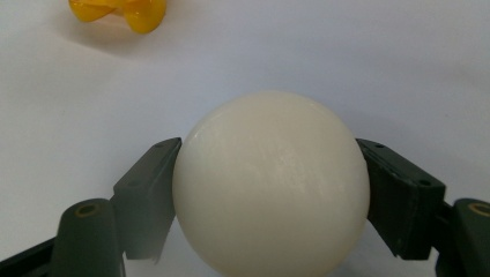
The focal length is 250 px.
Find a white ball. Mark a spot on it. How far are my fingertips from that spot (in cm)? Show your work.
Where the fingertips would meet: pixel (264, 152), depth ≈ 11.2 cm
White ball: pixel (271, 180), depth ≈ 7.1 cm
Forward = object depth - fingertip depth = 7.1 - 11.2 = -4.1 cm
Right of the fingertips ≈ -0.1 cm
Down from the fingertips ≈ 0.5 cm
Straight-line distance = √(forward² + right² + down²) = √((-4.1)² + (-0.1)² + 0.5²) = 4.1 cm
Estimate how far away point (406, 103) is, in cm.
14.8
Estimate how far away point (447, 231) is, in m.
0.063
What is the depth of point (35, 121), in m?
0.187
